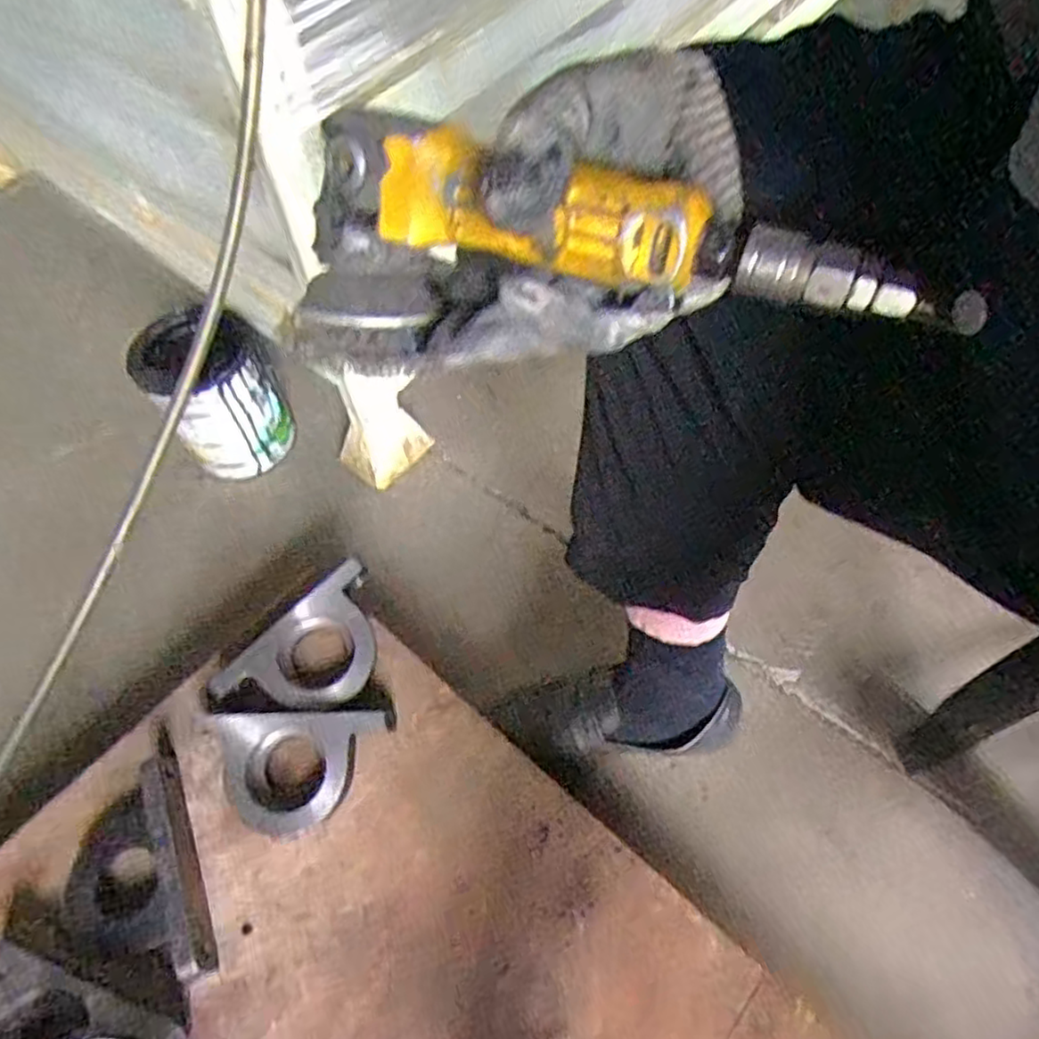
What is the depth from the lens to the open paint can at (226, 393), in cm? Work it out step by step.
Opposite edges: (161, 316), (279, 464)
Actual span across the view ≈ 21.7 cm
Span in pixels = √((279 - 161)² + (464 - 316)²) = 189 px
Focal length ≈ 680 px
Depth = focal length × actual span / span in pixels = 680 × 21.7 / 189 = 78.1 cm
